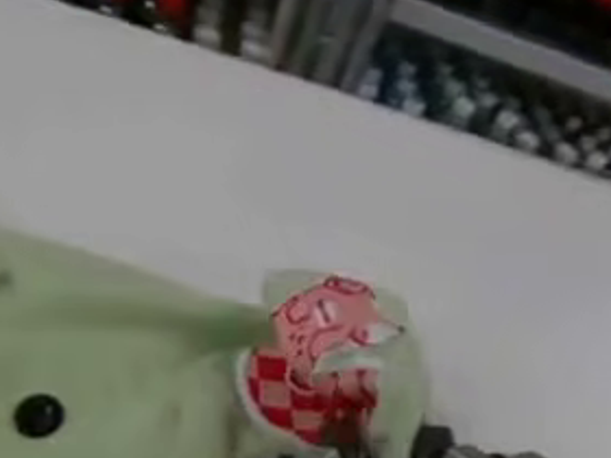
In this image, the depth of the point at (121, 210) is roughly 34.4 centimetres.
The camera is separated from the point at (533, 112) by 129.6 centimetres.
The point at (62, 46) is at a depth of 43.5 centimetres.
